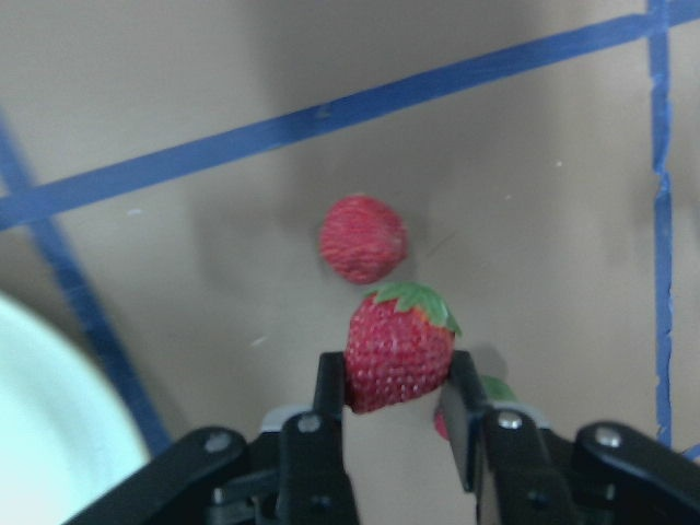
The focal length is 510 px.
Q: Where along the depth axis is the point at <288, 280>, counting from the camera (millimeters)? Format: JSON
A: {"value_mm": 195}
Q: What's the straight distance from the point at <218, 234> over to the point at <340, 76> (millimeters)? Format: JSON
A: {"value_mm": 70}
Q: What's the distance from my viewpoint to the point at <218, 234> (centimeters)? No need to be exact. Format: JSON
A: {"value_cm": 18}
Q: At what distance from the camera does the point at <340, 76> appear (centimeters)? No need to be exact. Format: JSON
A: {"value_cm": 18}
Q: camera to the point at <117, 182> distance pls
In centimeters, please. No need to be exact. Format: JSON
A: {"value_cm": 17}
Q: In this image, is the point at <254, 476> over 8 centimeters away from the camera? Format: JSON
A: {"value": true}
